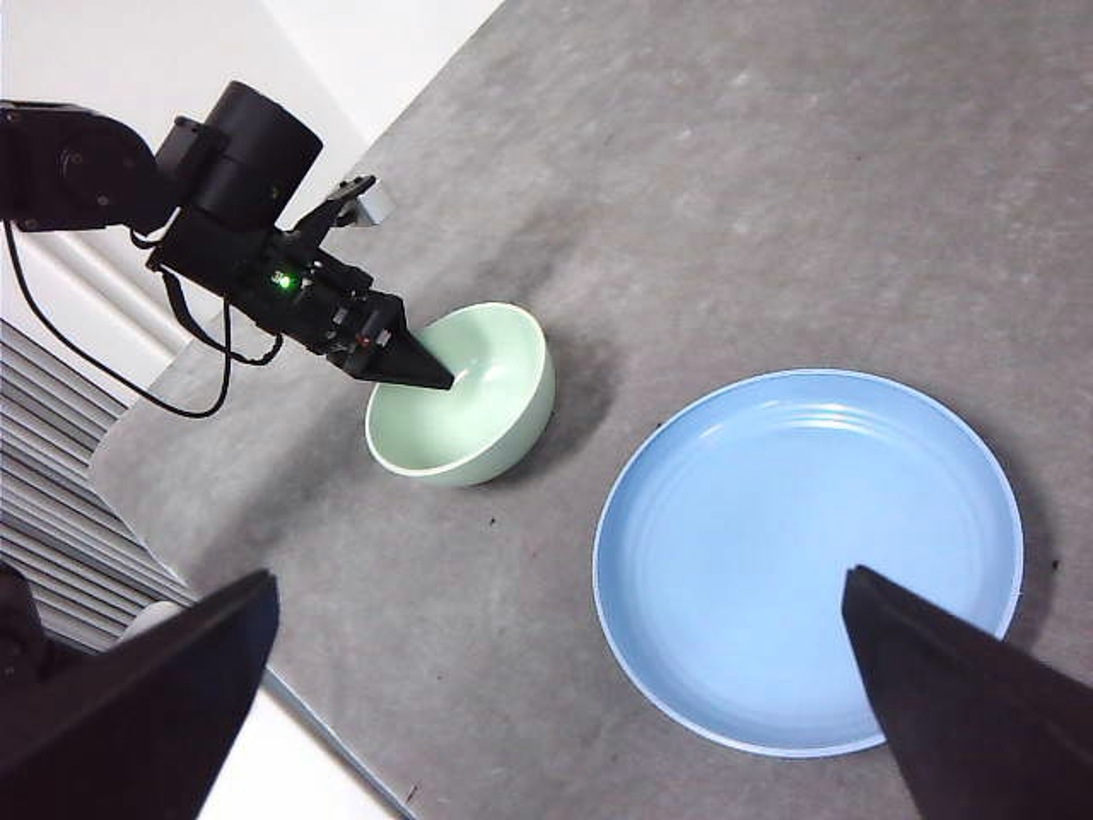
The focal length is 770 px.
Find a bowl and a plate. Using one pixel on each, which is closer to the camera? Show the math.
Bowl: at (468, 402), depth: about 54.5 cm
Plate: at (812, 556), depth: about 37.9 cm
Comparison: 37.9 < 54.5
Answer: plate
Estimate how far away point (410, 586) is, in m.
0.48
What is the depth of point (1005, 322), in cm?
41.1
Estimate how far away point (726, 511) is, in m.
0.41
